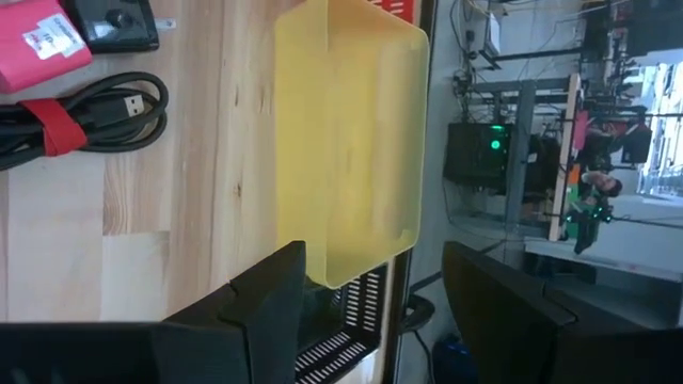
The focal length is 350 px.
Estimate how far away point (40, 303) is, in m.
0.199
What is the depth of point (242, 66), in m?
0.286
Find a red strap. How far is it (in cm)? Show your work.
Location: (65, 138)
Edges: (42, 99), (69, 152)
Size in pixels = sqrt((69 - 42)^2 + (152 - 99)^2) = 59 px
True size ≈ 2.9 cm
Distance = focal length * true size / size in pixels = 350 * 2.9 / 59 = 17.2 cm
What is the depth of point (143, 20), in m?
0.194
